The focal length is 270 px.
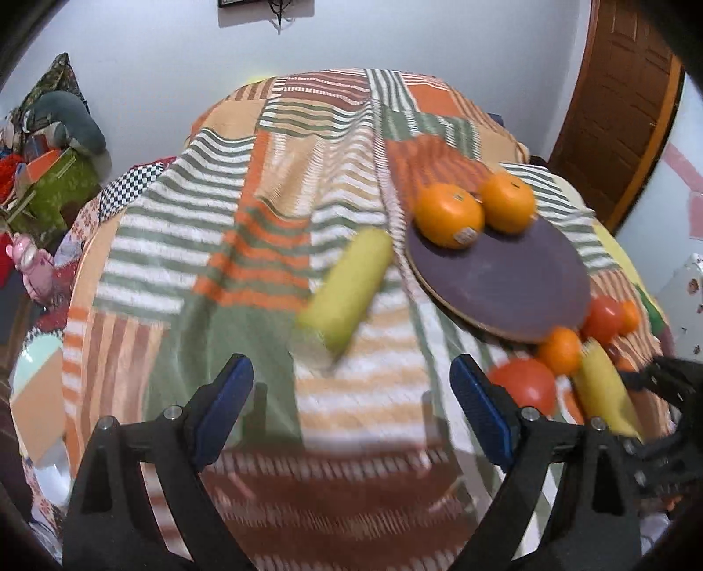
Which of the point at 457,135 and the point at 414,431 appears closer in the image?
the point at 414,431

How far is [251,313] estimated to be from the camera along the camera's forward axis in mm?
179

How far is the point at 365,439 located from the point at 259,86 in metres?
0.565

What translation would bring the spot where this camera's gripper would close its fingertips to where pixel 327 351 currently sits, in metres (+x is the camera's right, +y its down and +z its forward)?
(-0.014, 0.004, 0.020)

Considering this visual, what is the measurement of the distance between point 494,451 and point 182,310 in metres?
0.187

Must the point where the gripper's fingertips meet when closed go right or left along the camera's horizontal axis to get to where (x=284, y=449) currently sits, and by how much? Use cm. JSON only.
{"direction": "left", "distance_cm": 3.7}

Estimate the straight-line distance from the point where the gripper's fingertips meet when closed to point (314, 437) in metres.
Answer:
0.056

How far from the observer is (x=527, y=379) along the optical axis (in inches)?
4.67

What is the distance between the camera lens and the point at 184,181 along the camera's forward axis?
0.249m

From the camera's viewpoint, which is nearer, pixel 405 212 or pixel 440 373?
pixel 440 373

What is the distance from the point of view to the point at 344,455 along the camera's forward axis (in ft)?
0.417

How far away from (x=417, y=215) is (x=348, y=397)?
16.2 cm

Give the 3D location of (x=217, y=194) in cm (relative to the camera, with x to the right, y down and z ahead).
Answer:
(-15.2, -10.0, 26.6)

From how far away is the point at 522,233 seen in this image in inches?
9.97

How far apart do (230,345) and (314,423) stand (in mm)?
73

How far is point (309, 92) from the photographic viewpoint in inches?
15.78

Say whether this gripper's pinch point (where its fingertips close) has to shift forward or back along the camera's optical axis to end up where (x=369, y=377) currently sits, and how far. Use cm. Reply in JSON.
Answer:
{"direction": "forward", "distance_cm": 3.0}

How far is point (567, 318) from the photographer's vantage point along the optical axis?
0.170 metres

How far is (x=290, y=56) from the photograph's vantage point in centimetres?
86.5

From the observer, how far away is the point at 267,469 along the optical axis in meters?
0.117

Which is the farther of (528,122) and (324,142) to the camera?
(528,122)

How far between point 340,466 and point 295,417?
3.8cm

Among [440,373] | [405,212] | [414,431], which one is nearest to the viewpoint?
[414,431]

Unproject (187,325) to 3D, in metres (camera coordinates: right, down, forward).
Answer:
(-0.107, 0.028, 0.150)

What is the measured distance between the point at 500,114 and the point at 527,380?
75.17 inches

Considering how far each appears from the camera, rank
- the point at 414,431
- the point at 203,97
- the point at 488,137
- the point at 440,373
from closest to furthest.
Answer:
the point at 414,431
the point at 440,373
the point at 488,137
the point at 203,97

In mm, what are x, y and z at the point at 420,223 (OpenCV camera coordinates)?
(60, -53, 229)
